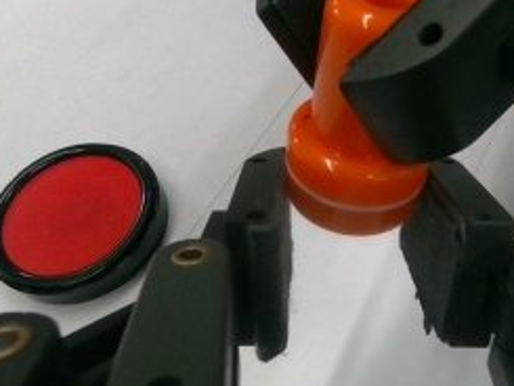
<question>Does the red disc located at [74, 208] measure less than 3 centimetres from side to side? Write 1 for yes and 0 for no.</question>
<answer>0</answer>
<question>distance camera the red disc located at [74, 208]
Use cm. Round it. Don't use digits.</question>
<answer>eighteen centimetres</answer>
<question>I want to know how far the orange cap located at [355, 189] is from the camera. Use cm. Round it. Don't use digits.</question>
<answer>eight centimetres</answer>
